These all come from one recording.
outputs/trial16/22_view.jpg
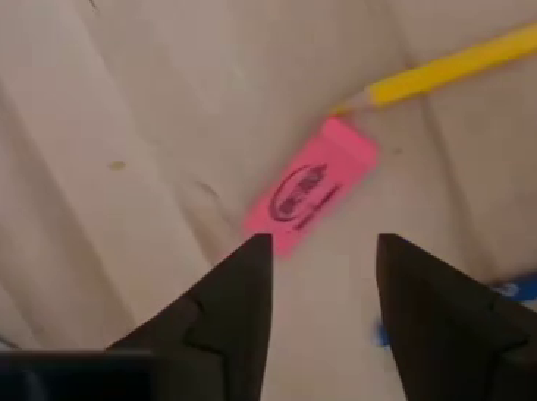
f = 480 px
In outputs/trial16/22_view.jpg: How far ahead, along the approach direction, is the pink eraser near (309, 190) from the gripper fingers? 1.8 inches.
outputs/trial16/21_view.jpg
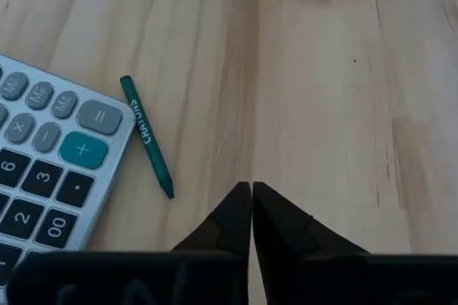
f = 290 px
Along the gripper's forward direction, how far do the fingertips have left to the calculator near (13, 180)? 1.4 inches.
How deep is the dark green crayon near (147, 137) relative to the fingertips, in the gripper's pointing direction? 3.0 inches.
